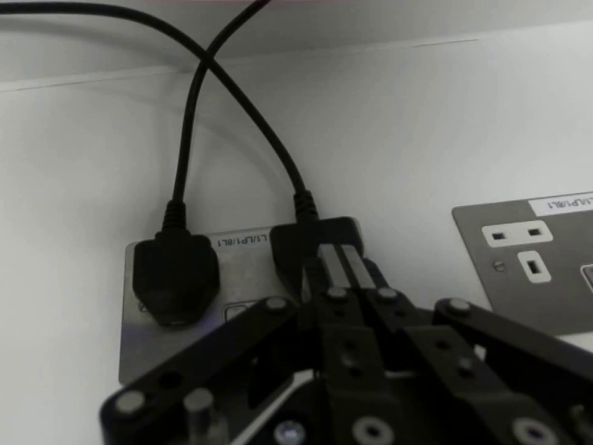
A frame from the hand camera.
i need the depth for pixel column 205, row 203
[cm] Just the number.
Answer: 27.7
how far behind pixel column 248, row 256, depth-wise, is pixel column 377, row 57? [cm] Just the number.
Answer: 10.0
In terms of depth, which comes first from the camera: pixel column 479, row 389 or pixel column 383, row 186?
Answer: pixel column 479, row 389
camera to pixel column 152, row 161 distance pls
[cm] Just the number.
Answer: 29.5
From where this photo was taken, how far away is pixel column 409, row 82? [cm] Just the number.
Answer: 34.1
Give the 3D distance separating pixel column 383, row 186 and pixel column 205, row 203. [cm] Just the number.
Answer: 11.9
